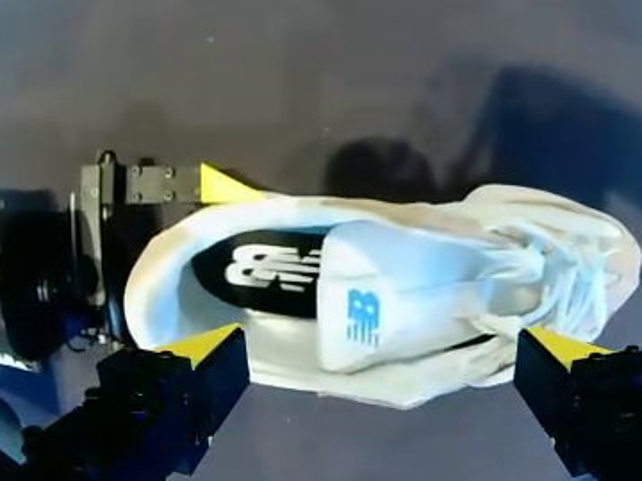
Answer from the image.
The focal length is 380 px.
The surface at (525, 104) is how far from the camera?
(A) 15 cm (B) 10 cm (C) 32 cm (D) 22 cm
D
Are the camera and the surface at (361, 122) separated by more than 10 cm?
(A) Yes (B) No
A
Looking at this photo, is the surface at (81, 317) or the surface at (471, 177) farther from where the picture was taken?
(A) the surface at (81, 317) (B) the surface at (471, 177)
B
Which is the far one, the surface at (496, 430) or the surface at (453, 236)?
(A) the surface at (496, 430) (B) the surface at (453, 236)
A
